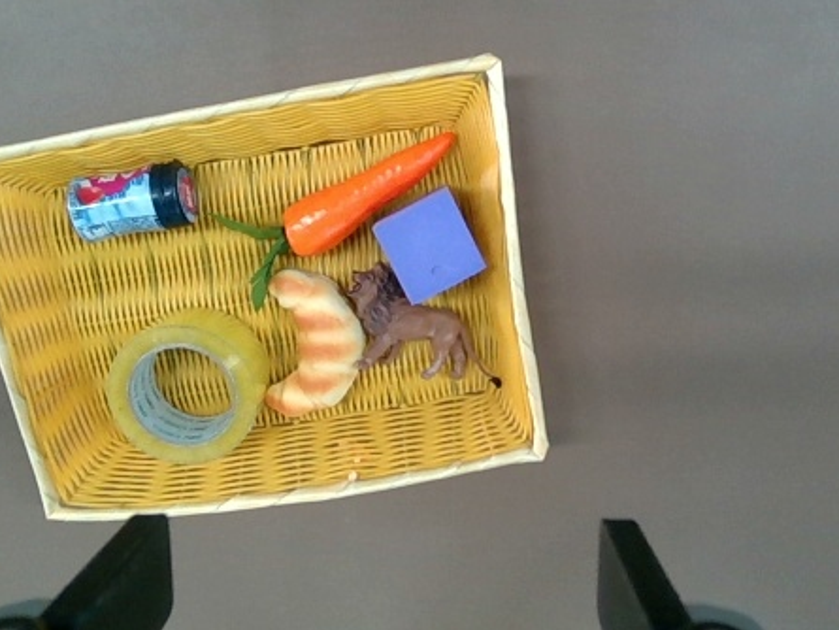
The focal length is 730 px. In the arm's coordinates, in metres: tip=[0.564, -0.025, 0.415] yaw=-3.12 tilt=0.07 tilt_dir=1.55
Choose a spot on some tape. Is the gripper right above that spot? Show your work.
Tape: at (178, 436)
Where the gripper would land: (421, 263)
Error right in the image ~ -0.187 m
Error up in the image ~ -0.137 m
Image right, in the arm's axes = (cos(yaw), sin(yaw)) = (cos(-3.12), sin(-3.12)) = (-1.000, -0.022)
Image up, in the arm's axes = (-sin(yaw), cos(yaw)) = (0.022, -1.000)
Move = error right * image right + error up * image up = -0.187 * (-1.000, -0.022) + (-0.137) * (0.022, -1.000) = (0.184, 0.141) m
New position = tip + move = (0.564, -0.025) + (0.184, 0.141) = (0.748, 0.116) m
Length of the move = sqrt(0.184**2 + 0.141**2) = 0.232 m
Lined up (within 0.02 m)? 0.232 >= 0.02, so no
